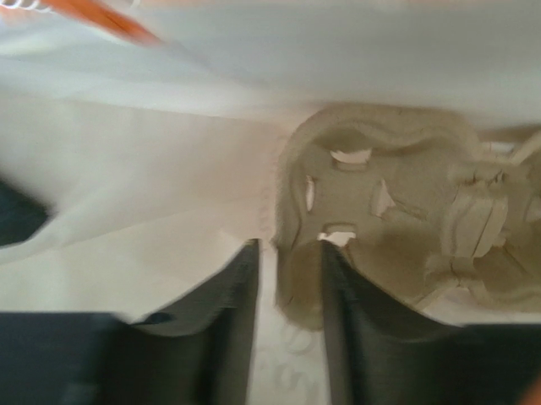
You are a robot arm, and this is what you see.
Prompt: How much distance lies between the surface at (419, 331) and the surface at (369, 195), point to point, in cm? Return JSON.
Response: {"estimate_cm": 8.1}

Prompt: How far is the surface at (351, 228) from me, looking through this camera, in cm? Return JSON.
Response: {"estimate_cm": 14.1}

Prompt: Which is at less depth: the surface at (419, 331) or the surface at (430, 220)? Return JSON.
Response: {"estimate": "surface at (419, 331)"}

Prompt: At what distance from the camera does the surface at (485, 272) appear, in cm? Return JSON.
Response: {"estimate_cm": 13.8}

